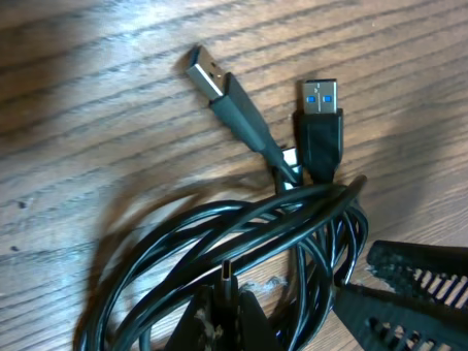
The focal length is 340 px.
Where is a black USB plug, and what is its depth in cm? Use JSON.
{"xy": [321, 117], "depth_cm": 12.9}
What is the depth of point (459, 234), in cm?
25.6
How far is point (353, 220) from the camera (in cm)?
16.2
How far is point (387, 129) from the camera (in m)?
0.164
